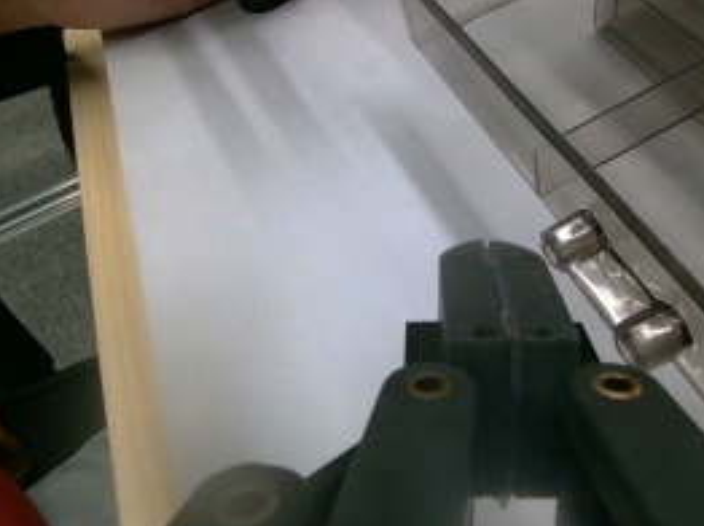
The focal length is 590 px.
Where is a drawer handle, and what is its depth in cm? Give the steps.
Pixel: (611, 293)
Endpoints: (555, 225), (672, 358)
Size in pixels = √((672 - 555)² + (358 - 225)²) = 177 px
Real size ≈ 3.2 cm
Distance = focal length · real size / size in pixels = 590 · 3.2 / 177 = 10.7 cm
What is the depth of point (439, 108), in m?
0.216
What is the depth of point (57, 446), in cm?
36.1
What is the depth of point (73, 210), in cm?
124.8
